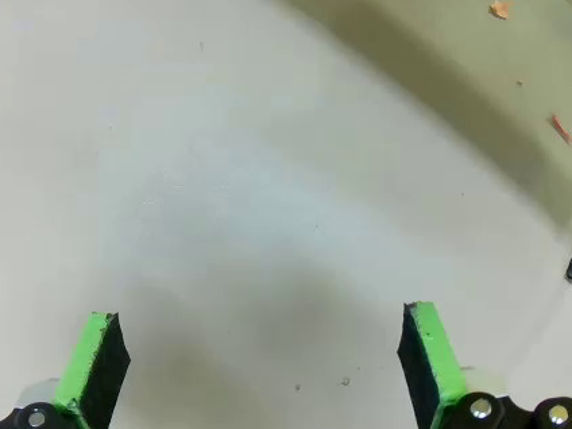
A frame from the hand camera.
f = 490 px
Prompt: What's the straight distance from the orange crumb at (501,10) over to point (549,261)?
a) 16.4 cm
b) 31.9 cm
c) 8.4 cm
Response: a)

Prompt: What's the straight distance from point (413,54) over to point (12,163)?
a) 22.9 cm
b) 15.5 cm
c) 10.5 cm
d) 33.8 cm
Response: a)

Prompt: What's the straight distance from point (445,119) over to point (374,310)?
a) 16.7 cm
b) 11.5 cm
Response: b)

Prompt: What's the straight distance from point (265,174) over to point (565,38)?
a) 23.6 cm
b) 13.5 cm
c) 71.8 cm
d) 41.1 cm
Response: a)

Prompt: Where along the depth axis is the orange crumb at (501,10), counting from the camera?
a) 14.0 cm
b) 27.9 cm
Response: b)

Prompt: Nearer to camera: point (565,38), or point (265,174)?
a) point (565,38)
b) point (265,174)
Response: b)

Prompt: Say which is more distant from the camera: point (12,163) or point (445,119).
a) point (12,163)
b) point (445,119)
Response: b)

